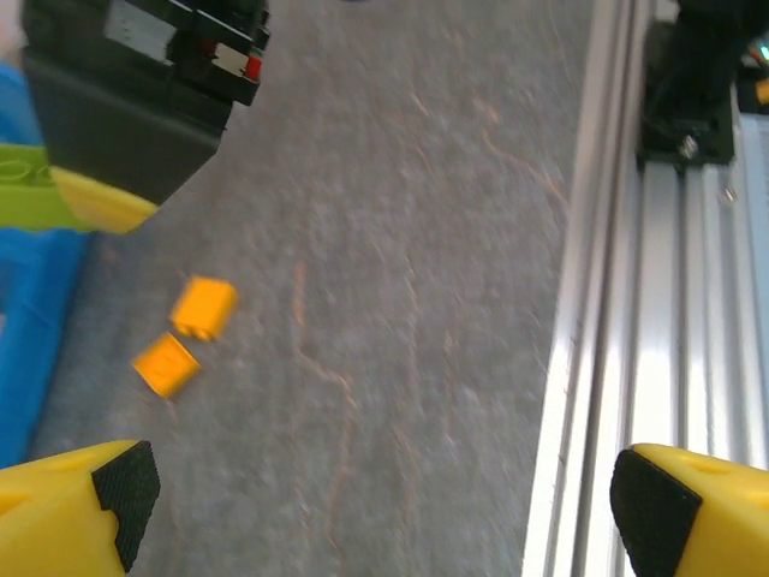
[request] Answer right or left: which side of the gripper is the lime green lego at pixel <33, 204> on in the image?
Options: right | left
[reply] left
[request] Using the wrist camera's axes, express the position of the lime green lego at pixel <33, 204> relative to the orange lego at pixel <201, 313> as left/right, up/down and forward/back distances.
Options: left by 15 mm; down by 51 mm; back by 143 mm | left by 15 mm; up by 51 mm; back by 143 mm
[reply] left by 15 mm; up by 51 mm; back by 143 mm
